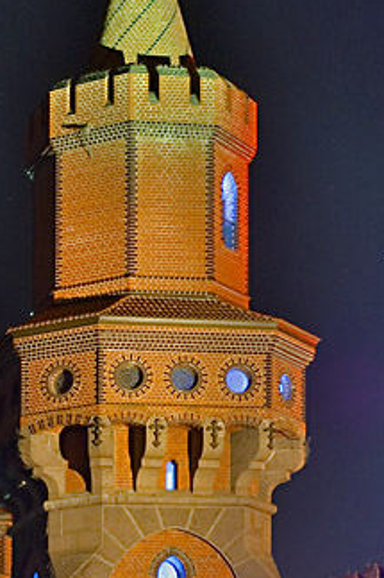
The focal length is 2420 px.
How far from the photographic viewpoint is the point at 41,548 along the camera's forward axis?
153 ft

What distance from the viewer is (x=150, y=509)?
4550 centimetres

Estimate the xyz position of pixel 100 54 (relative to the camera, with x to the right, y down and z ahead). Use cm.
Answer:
(-186, -477, 4949)

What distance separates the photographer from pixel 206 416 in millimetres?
45281

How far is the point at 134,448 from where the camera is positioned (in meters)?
45.6

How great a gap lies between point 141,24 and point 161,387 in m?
8.46

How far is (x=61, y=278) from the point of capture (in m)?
47.8

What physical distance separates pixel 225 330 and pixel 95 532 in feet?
14.8

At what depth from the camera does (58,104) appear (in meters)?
48.6

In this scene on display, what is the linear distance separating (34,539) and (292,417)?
5.63 m

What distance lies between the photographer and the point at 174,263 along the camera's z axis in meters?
47.3

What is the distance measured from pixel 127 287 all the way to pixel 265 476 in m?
4.53

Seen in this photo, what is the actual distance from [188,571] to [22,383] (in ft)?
15.6

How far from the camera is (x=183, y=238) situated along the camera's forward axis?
4752 cm

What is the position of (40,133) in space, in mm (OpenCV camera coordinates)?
(-3099, -3170, 49428)

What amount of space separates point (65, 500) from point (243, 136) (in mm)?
8605

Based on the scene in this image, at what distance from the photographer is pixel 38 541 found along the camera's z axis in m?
46.9

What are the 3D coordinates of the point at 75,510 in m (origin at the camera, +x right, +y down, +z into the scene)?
(-2.20, 4.19, 45.61)
